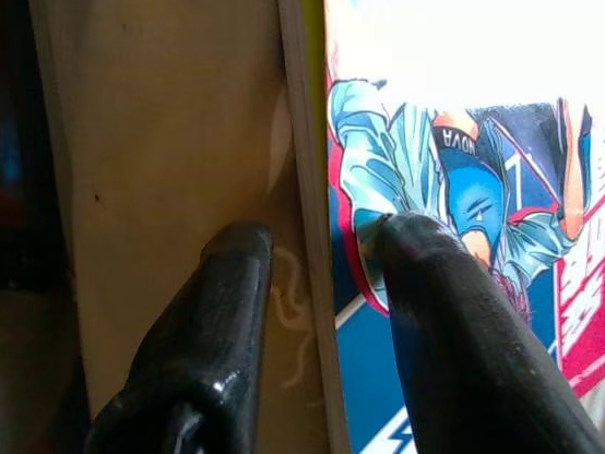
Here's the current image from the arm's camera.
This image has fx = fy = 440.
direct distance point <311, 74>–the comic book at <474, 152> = 5.8 centimetres.
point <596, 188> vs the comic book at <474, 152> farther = Point <596, 188>.
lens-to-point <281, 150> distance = 10.0 centimetres.
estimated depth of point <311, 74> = 9.6 centimetres.
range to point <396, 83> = 10.7 centimetres.
